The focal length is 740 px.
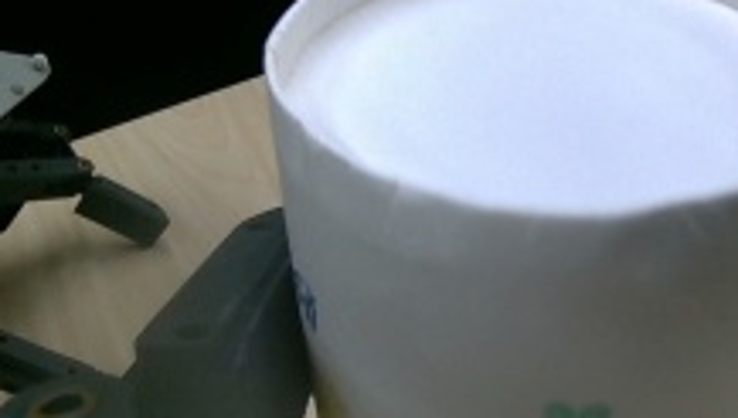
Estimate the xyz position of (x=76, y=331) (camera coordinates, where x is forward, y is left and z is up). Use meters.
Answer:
(0.363, 0.131, -0.056)

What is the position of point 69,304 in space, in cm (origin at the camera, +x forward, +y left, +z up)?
(37.8, 13.9, -4.5)

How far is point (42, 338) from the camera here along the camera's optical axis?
1.189 ft

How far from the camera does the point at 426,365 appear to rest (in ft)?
0.206

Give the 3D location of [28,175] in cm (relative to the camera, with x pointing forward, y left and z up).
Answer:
(35.8, 14.9, 1.5)

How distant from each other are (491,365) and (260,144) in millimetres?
417

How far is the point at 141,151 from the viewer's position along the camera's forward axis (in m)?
0.482

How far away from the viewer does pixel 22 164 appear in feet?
1.183

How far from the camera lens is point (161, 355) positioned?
0.070 meters

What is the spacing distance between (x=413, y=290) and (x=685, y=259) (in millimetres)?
21

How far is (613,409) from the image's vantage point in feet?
0.194

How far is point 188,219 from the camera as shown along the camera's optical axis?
0.419 m

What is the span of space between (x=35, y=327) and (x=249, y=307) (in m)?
0.326

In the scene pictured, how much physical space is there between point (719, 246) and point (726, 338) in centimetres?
1.0

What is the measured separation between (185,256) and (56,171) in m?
0.071

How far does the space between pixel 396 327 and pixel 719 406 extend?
29 mm

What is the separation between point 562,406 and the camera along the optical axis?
0.195 feet

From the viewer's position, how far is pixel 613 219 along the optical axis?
0.163 ft
